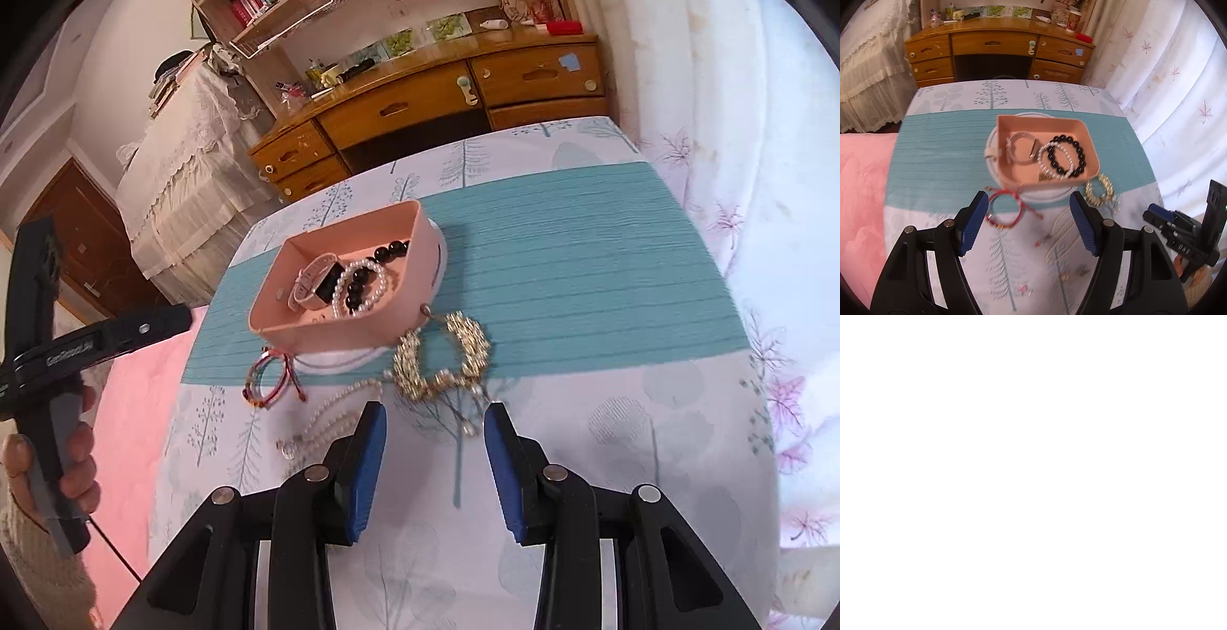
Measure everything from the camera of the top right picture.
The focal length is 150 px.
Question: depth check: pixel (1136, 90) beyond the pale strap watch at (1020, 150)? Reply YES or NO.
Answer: YES.

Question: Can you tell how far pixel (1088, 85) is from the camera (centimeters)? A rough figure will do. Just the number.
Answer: 82

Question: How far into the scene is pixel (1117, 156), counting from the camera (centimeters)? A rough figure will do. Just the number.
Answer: 32

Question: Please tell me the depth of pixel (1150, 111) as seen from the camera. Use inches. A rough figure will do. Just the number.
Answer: 16

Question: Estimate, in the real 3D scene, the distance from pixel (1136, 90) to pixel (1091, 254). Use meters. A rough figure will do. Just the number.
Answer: 0.63

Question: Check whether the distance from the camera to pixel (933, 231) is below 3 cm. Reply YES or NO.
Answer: NO.

